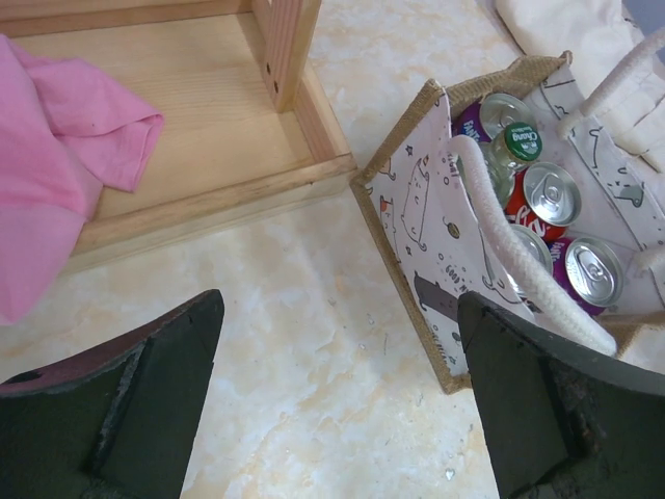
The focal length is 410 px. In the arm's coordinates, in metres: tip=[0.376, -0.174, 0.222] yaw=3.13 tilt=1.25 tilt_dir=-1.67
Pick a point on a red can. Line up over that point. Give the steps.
Red can: at (546, 200)
Spot straight below the gripper: (285, 361)
Gap right in the image ≈ 0.182 m
Gap up in the image ≈ 0.111 m
Image right, in the arm's axes = (cos(yaw), sin(yaw)) = (cos(3.13), sin(3.13)) = (-1.000, 0.012)
Image up, in the arm's axes = (-sin(yaw), cos(yaw)) = (-0.012, -1.000)
Move = gap right * image right + gap up * image up = 0.182 * (-1.000, 0.012) + 0.111 * (-0.012, -1.000) = (-0.183, -0.109) m
New position = tip + move = (0.376, -0.174) + (-0.183, -0.109) = (0.193, -0.283) m
Length of the move = sqrt((-0.183)^2 + (-0.109)^2) = 0.213 m
Lined up before moving (within 0.02 m)? 0.213 >= 0.02, so no
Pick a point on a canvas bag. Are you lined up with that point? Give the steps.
Canvas bag: at (437, 254)
Spot straight below the gripper: (285, 361)
Gap right in the image ≈ 0.098 m
Gap up in the image ≈ 0.068 m
Image right, in the arm's axes = (cos(yaw), sin(yaw)) = (cos(3.13), sin(3.13)) = (-1.000, 0.012)
Image up, in the arm's axes = (-sin(yaw), cos(yaw)) = (-0.012, -1.000)
Move = gap right * image right + gap up * image up = 0.098 * (-1.000, 0.012) + 0.068 * (-0.012, -1.000) = (-0.099, -0.067) m
New position = tip + move = (0.376, -0.174) + (-0.099, -0.067) = (0.277, -0.241) m
Length of the move = sqrt((-0.099)^2 + (-0.067)^2) = 0.120 m
Lined up (within 0.02 m)? 0.120 >= 0.02, so no
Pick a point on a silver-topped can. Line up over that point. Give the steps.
Silver-topped can: at (587, 267)
Spot straight below the gripper: (285, 361)
Gap right in the image ≈ 0.210 m
Gap up in the image ≈ 0.060 m
Image right, in the arm's axes = (cos(yaw), sin(yaw)) = (cos(3.13), sin(3.13)) = (-1.000, 0.012)
Image up, in the arm's axes = (-sin(yaw), cos(yaw)) = (-0.012, -1.000)
Move = gap right * image right + gap up * image up = 0.210 * (-1.000, 0.012) + 0.060 * (-0.012, -1.000) = (-0.211, -0.057) m
New position = tip + move = (0.376, -0.174) + (-0.211, -0.057) = (0.165, -0.231) m
Length of the move = sqrt((-0.211)^2 + (-0.057)^2) = 0.219 m
Lined up before moving (within 0.02 m)? 0.219 >= 0.02, so no
